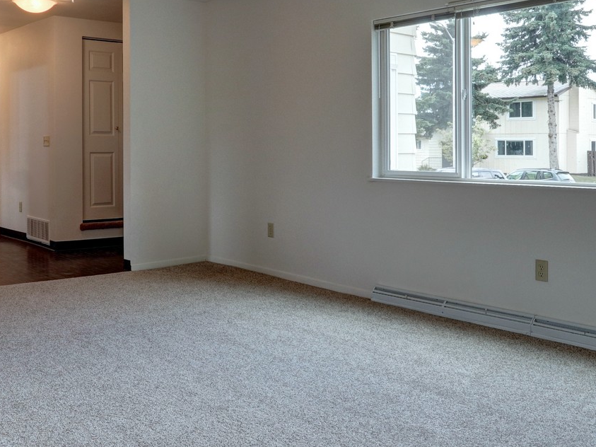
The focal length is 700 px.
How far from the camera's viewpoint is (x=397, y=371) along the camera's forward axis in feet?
11.5

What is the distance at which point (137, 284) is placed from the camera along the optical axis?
546cm

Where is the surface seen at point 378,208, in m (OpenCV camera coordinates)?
(0.57, -0.12, 5.08)

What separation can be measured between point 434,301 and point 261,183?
6.37 feet

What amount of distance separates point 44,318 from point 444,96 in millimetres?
3004

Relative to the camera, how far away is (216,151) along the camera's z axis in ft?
20.9

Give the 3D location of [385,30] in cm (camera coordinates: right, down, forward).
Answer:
(63, -140, 496)

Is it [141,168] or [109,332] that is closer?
[109,332]

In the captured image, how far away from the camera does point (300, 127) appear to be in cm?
560

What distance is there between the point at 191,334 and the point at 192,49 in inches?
125

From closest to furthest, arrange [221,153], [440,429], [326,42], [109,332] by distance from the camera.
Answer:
[440,429], [109,332], [326,42], [221,153]

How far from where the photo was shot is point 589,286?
401cm

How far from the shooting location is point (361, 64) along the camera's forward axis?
507cm

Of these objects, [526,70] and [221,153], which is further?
[221,153]

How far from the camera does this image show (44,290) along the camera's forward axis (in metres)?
5.25

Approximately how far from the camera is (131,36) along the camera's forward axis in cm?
588

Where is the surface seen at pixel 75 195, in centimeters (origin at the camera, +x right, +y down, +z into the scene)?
(-238, -31, 728)

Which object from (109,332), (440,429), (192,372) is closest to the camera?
(440,429)

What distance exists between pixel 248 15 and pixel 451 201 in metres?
2.53

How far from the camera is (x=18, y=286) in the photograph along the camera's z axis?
213 inches

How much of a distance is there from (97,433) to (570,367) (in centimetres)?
230

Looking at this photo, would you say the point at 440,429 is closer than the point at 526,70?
Yes

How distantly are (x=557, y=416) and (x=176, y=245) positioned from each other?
405 centimetres
